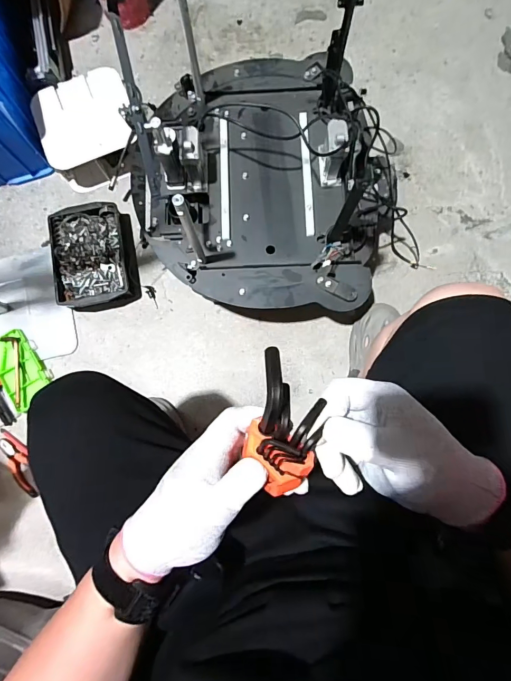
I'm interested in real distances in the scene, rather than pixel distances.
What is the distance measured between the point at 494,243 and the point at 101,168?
1.04 metres

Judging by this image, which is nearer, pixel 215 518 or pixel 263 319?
pixel 215 518

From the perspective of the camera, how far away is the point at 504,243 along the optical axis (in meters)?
0.98

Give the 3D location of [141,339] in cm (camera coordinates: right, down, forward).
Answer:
(-28.9, -0.4, 96.9)

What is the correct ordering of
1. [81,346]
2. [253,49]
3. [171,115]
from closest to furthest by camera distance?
[171,115], [81,346], [253,49]

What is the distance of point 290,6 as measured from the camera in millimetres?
1089

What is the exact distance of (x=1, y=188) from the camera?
1.05 m

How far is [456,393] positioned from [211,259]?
0.55 meters

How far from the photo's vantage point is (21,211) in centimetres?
103.5

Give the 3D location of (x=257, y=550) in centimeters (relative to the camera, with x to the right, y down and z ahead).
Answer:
(0.2, 21.9, 41.4)

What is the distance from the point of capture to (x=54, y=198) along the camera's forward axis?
1.04 meters

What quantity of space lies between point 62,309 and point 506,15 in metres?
1.44

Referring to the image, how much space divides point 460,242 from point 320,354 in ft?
1.51

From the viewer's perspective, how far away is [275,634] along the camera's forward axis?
1.004ft

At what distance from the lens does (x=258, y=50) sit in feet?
3.56

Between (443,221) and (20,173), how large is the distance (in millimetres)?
1146

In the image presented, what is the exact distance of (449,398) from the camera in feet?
1.44

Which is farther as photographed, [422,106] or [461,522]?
[422,106]

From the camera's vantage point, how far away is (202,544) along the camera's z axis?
0.28m

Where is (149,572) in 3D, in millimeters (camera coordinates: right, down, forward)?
(-82, 178, 305)

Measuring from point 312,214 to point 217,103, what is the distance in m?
0.36

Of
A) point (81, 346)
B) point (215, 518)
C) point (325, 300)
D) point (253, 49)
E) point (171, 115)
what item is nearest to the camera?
point (215, 518)

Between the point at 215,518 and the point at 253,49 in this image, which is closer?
the point at 215,518
